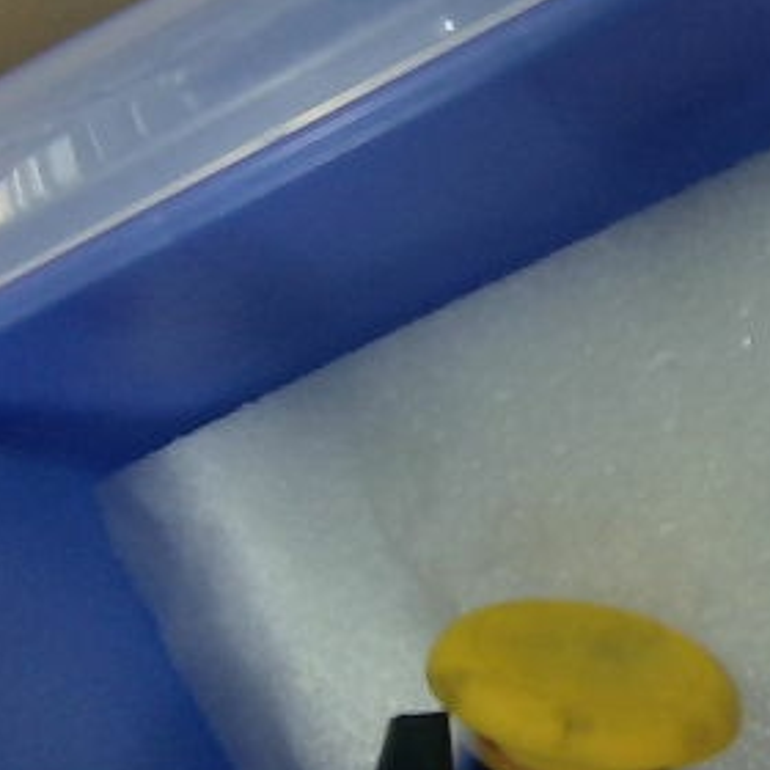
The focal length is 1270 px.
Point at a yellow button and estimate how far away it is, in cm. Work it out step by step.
Position in the image: (589, 699)
Edges: (438, 698), (735, 698)
Size in pixels = 735 − 438 = 297 px
True size ≈ 3.6 cm
Depth = focal length × true size ÷ size in pixels = 1270 × 3.6 ÷ 297 = 15.4 cm
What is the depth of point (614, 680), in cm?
15.3
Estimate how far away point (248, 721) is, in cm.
18.4
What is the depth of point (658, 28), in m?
0.141
